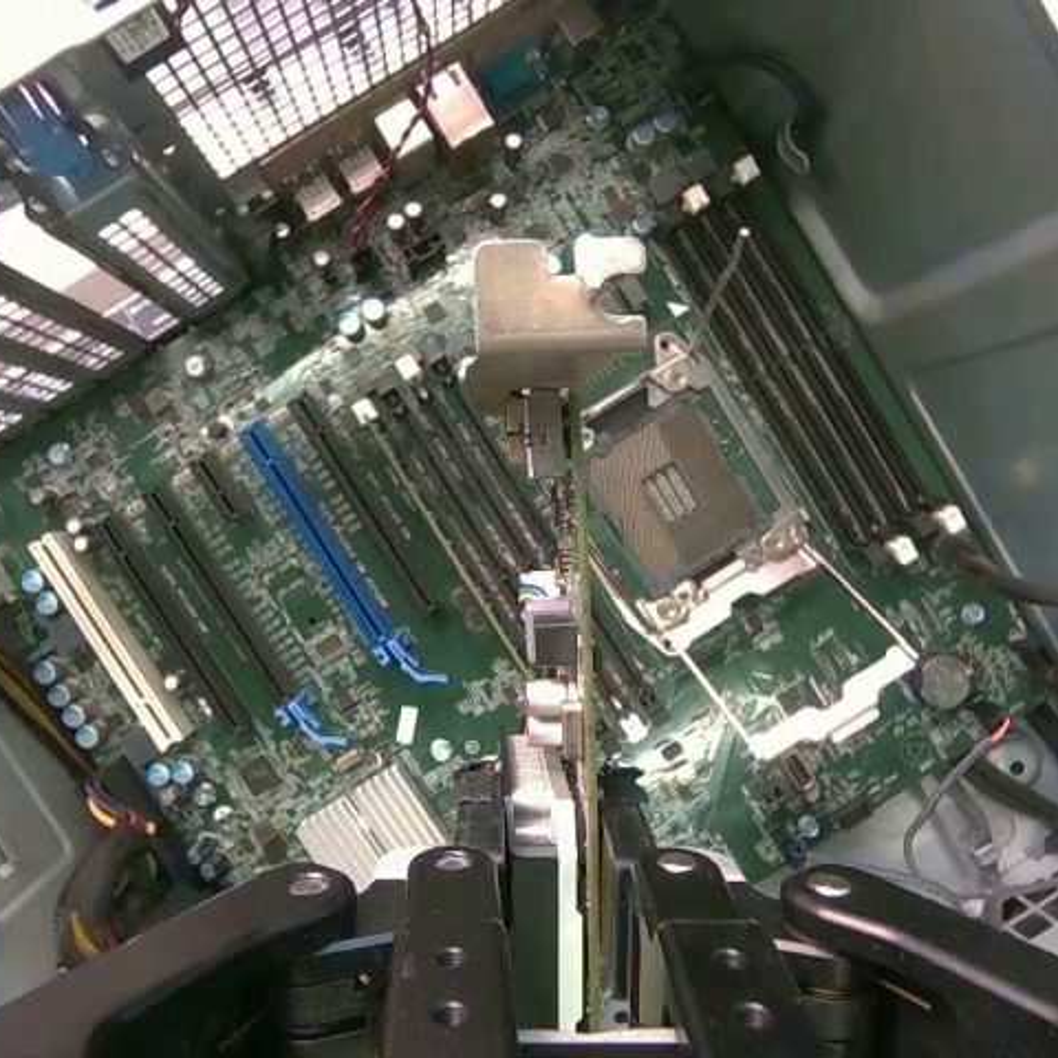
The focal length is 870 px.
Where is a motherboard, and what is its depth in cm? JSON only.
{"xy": [285, 516], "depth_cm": 31.4}
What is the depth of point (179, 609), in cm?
31.2
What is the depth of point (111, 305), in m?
0.262
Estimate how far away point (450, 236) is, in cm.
31.1
